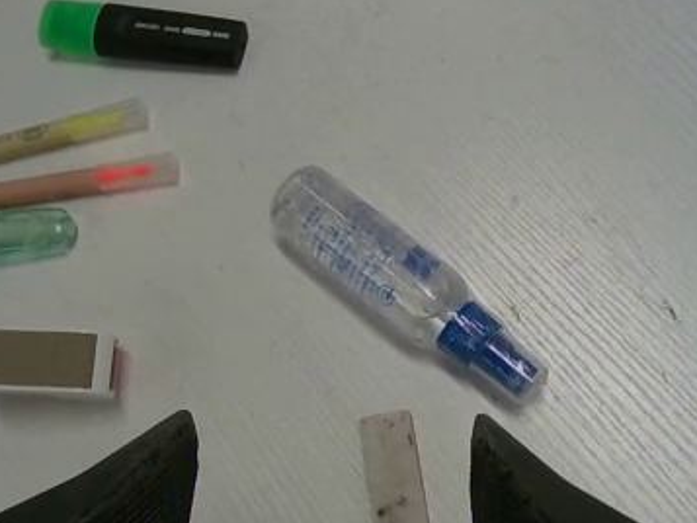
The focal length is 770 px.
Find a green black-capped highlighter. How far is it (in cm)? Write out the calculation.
Location: (145, 34)
Endpoints: (140, 65), (145, 9)
Span in pixels = √((145 − 140)² + (65 − 9)²) = 56 px
Physical span ≈ 2.6 cm
Distance = focal length × physical span ÷ span in pixels = 770 × 2.6 ÷ 56 = 35.8 cm
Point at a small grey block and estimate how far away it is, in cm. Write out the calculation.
Location: (397, 481)
Endpoints: (368, 488), (422, 479)
Span in pixels = √((422 − 368)² + (488 − 479)²) = 55 px
Physical span ≈ 2.2 cm
Distance = focal length × physical span ÷ span in pixels = 770 × 2.2 ÷ 55 = 30.8 cm
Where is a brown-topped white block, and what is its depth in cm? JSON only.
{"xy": [36, 362], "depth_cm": 31.5}
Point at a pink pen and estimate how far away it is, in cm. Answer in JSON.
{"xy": [65, 184], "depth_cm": 36.4}
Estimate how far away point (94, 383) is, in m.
0.32
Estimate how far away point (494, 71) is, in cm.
34.3
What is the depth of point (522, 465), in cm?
11.6
